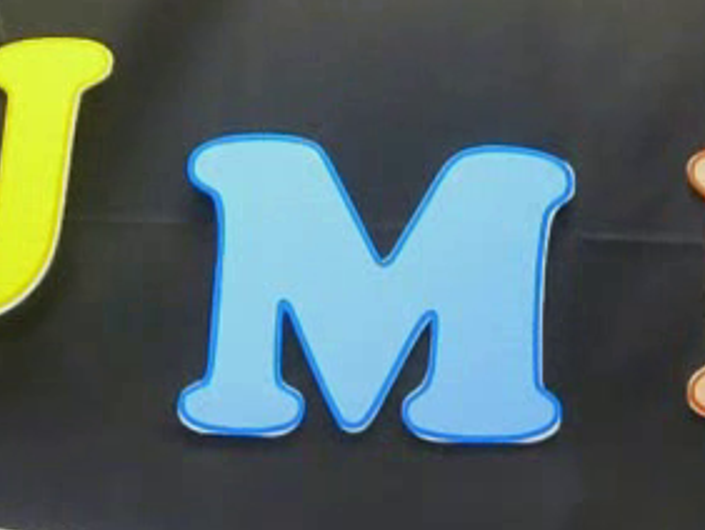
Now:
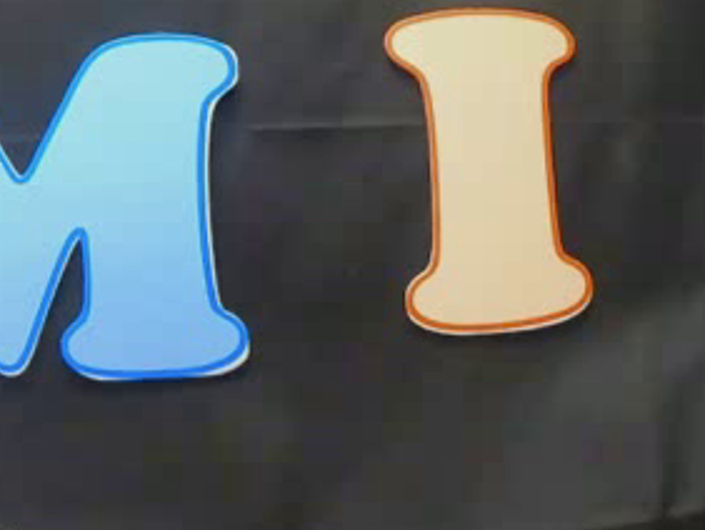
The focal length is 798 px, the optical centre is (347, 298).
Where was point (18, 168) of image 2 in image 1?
[381, 253]
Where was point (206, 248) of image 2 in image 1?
[536, 337]
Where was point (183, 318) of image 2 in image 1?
[511, 394]
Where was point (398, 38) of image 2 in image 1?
[699, 167]
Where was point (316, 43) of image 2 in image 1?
[630, 163]
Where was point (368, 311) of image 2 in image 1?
[653, 395]
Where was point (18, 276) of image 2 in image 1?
[372, 347]
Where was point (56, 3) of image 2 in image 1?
[408, 101]
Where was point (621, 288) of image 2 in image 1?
out of view
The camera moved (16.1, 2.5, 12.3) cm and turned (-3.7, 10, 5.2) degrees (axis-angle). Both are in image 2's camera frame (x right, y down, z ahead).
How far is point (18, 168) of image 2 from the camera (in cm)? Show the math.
Same point in image 1: (381, 253)
Lens distortion: too large to triangulate
Depth by eye ≈ 58.9 cm
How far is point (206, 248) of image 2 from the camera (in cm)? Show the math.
Same point in image 1: (536, 337)
Lens distortion: too large to triangulate
Depth by eye ≈ 62.2 cm
